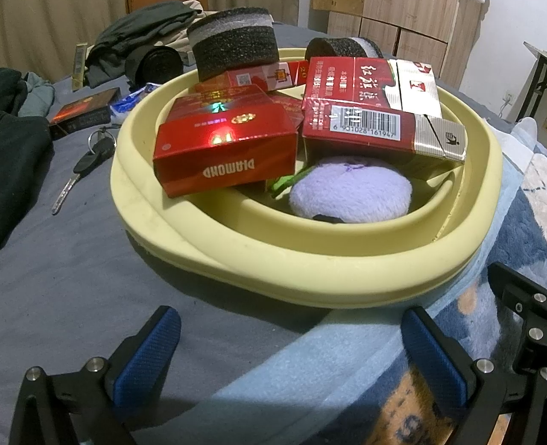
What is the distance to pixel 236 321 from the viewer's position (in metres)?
0.104

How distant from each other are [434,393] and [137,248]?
0.153 m

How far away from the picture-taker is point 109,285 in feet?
0.373

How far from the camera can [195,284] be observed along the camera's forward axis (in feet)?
0.380

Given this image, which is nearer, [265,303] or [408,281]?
[408,281]

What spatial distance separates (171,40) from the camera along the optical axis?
13.43 inches

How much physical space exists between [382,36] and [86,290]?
6.565ft

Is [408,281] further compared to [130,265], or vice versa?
[130,265]

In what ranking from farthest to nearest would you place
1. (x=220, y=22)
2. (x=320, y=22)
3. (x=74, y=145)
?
(x=320, y=22) > (x=74, y=145) > (x=220, y=22)

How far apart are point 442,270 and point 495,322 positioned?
5.9 centimetres

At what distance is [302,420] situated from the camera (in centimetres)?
7.0

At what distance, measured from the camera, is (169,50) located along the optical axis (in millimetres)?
253

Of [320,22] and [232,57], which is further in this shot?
[320,22]

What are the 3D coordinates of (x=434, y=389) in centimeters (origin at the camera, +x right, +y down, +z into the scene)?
(5.6, 5.9, 6.6)

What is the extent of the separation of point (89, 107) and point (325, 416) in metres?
0.330

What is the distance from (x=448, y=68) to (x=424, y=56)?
0.176m

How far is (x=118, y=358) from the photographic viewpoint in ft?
0.219

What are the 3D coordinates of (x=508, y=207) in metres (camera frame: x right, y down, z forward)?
(0.157, -0.012, 0.123)

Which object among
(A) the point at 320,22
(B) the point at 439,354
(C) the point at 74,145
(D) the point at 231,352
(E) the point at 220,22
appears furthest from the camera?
(A) the point at 320,22

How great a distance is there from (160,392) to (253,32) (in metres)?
0.211

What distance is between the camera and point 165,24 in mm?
333

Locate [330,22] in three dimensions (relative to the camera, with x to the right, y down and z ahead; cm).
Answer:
(43.1, -163.8, 163.5)

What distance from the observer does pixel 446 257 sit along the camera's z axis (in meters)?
0.075
